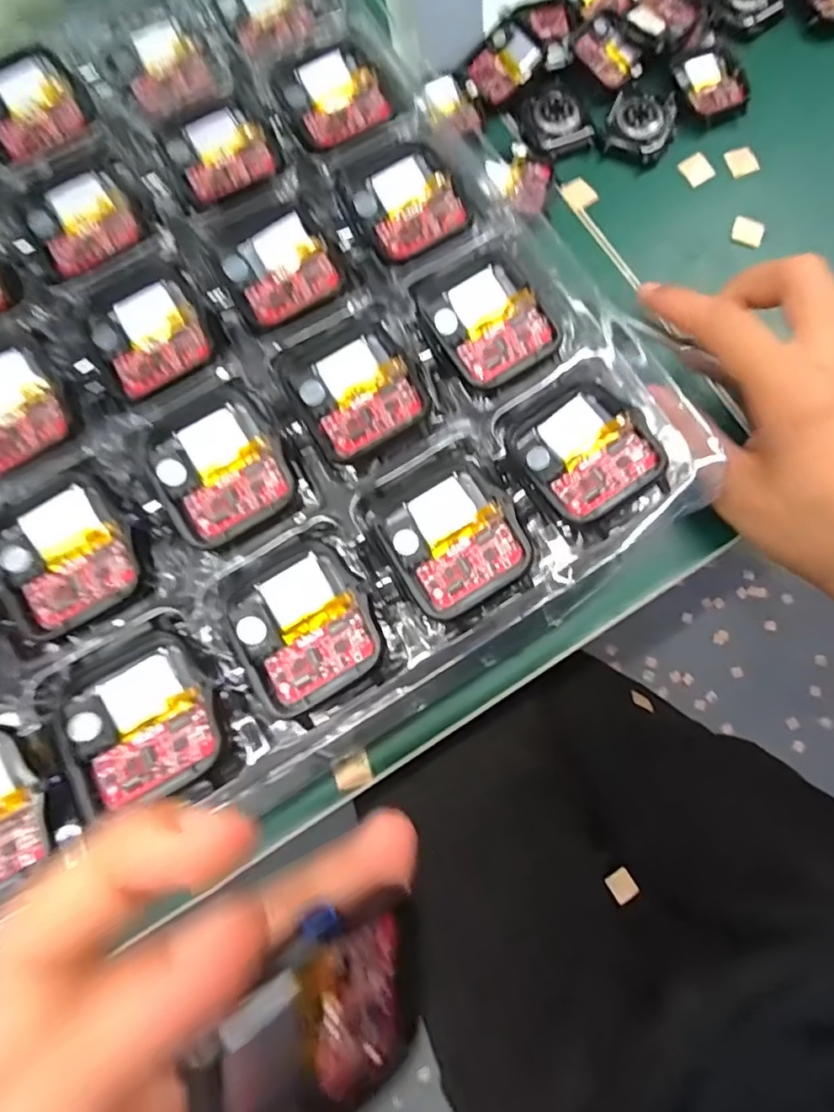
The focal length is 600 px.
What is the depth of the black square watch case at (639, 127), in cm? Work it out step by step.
Edges: (639, 87), (639, 167)
Physical size ≈ 4.3 cm
Apparent size = 167 − 87 = 80 px
Depth = focal length × physical size / apparent size = 600 × 4.3 / 80 = 32.2 cm
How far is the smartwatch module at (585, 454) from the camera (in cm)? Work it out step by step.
Edges: (544, 400), (622, 506)
Physical size ≈ 3.9 cm
Apparent size = √((622 − 544)² + (506 − 400)²) = 132 px
Depth = focal length × physical size / apparent size = 600 × 3.9 / 132 = 17.7 cm
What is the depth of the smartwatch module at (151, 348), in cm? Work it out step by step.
Edges: (102, 361), (198, 309)
Physical size ≈ 3.6 cm
Apparent size = √((198 − 102)² + (361 − 309)²) = 109 px
Depth = focal length × physical size / apparent size = 600 × 3.6 / 109 = 19.8 cm
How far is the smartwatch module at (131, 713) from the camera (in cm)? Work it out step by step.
Edges: (62, 748), (214, 700)
Physical size ≈ 4.3 cm
Apparent size = √((214 − 62)² + (748 − 700)²) = 159 px
Depth = focal length × physical size / apparent size = 600 × 4.3 / 159 = 16.2 cm
